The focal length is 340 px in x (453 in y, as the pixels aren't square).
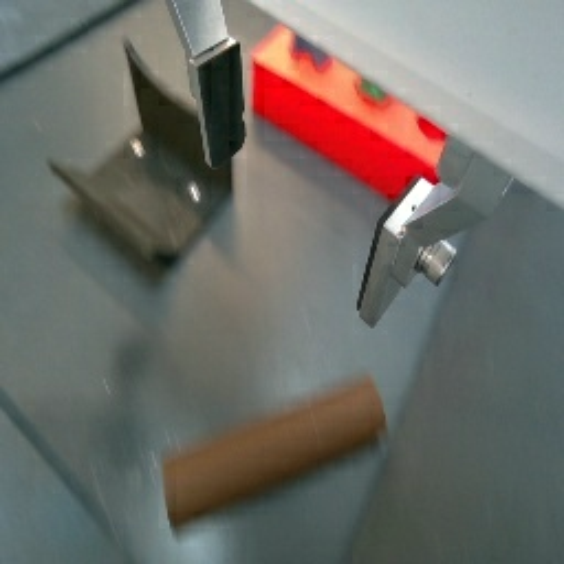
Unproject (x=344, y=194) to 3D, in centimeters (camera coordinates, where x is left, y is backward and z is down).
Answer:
(-7.2, -35.7, -6.8)

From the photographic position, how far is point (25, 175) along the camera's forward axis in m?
0.334

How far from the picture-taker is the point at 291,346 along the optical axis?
0.915 ft

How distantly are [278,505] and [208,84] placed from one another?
19.8 centimetres

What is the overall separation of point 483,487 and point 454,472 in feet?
0.056

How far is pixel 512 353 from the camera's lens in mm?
229

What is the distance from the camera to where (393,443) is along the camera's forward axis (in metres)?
0.244

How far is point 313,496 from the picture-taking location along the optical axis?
233 millimetres

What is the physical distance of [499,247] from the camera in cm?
29.9

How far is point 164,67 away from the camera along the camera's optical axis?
42.6 centimetres

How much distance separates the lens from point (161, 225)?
312mm

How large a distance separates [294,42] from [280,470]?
31.7cm

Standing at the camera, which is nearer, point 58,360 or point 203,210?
point 58,360

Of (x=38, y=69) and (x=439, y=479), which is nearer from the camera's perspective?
(x=439, y=479)

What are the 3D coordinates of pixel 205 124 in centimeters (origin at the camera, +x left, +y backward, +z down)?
(3.5, -17.0, -5.9)

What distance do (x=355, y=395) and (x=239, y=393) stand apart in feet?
0.282

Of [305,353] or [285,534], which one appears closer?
[285,534]

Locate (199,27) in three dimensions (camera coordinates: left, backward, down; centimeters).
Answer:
(3.4, -15.3, -8.6)

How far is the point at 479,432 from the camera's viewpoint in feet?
0.689

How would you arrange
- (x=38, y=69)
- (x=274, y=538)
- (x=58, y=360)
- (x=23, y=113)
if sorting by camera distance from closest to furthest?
(x=274, y=538) → (x=58, y=360) → (x=23, y=113) → (x=38, y=69)

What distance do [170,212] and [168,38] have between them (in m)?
0.240

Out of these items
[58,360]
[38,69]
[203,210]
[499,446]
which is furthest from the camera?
[38,69]

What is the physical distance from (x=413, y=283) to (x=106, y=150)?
1.058 feet
